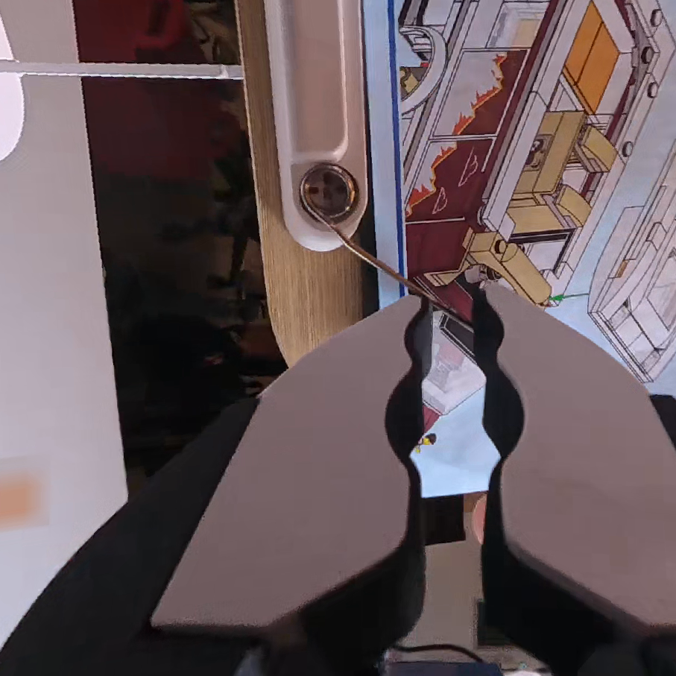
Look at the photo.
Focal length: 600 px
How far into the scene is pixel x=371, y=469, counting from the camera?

8.3 centimeters.

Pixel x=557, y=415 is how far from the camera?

8.7 centimeters.

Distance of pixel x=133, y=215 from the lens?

185.1 centimeters.

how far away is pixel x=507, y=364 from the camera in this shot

9.8 centimeters.

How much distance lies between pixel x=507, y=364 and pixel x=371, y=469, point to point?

3.1 centimeters.

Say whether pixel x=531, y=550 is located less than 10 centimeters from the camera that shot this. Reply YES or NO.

YES.

